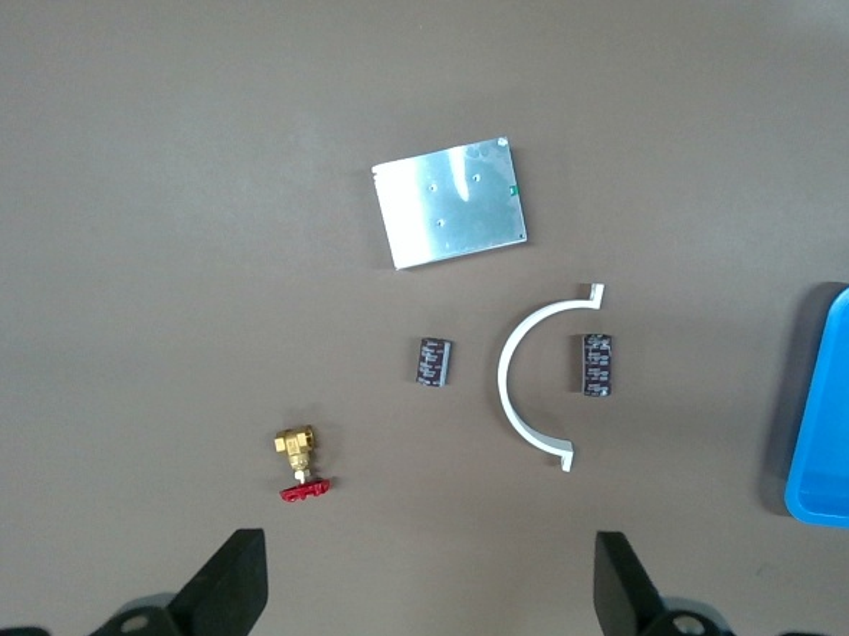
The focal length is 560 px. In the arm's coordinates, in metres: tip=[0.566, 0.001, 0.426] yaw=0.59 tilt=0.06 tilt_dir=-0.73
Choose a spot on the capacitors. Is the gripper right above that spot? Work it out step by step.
Capacitors: pixel (433, 360)
Going straight down, the gripper lands at: (449, 355)
Gap right in the image ≈ -0.016 m
Gap up in the image ≈ -0.005 m
Image right, in the arm's axes = (cos(yaw), sin(yaw)) = (cos(0.59), sin(0.59)) = (0.831, 0.556)
Image up, in the arm's axes = (-sin(yaw), cos(yaw)) = (-0.556, 0.831)
Move = gap right · image right + gap up · image up = -0.016 · (0.831, 0.556) + (-0.005) · (-0.556, 0.831) = (-0.011, -0.013) m
Goal = tip + move = (0.566, 0.001) + (-0.011, -0.013) = (0.555, -0.012) m
Length of the move = √((-0.011)² + (-0.013)²) = 0.017 m
Lined up (within 0.02 m)? 0.017 < 0.02, so yes
